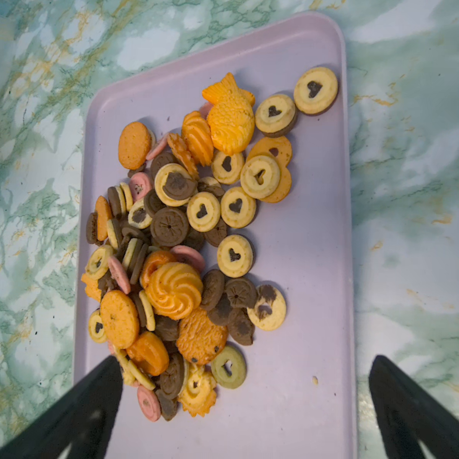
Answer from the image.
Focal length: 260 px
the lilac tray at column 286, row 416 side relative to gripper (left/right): right
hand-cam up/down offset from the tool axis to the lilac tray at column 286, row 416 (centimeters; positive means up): -10.5
